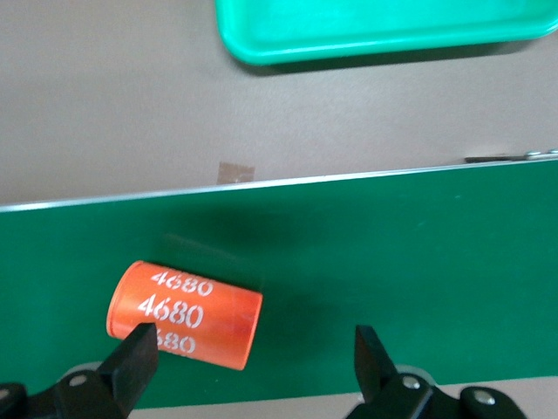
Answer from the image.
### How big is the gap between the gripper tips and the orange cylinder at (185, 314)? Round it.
5 centimetres

